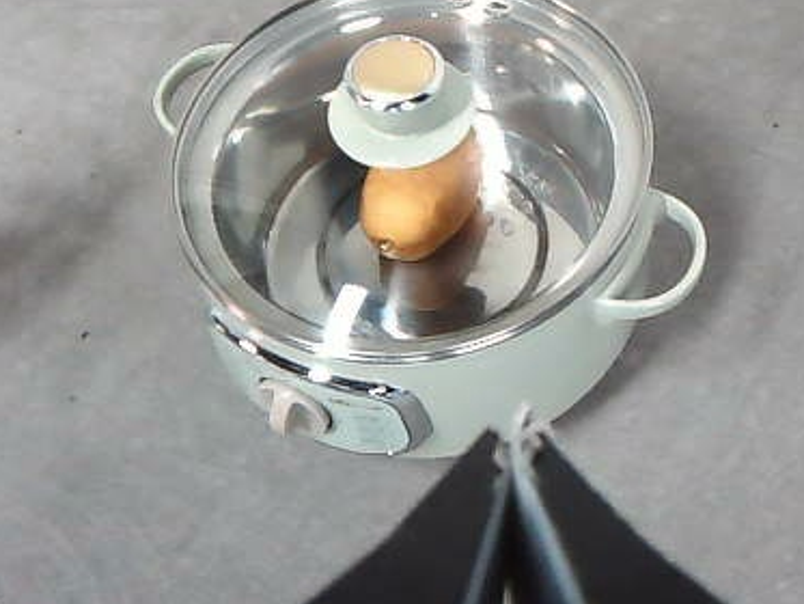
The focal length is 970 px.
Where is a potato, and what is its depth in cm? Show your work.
Pixel: (414, 210)
Edges: (362, 226), (480, 184)
Span in the image = sqrt((480 - 362)^2 + (226 - 184)^2) = 125 px
Physical span: about 6.8 cm
Distance from the camera = focal length * physical span / span in the image = 970 * 6.8 / 125 = 52.8 cm
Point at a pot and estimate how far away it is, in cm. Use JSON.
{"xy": [367, 352], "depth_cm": 42.5}
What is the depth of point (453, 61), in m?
0.545
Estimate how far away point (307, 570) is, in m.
0.512
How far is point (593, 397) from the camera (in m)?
0.557
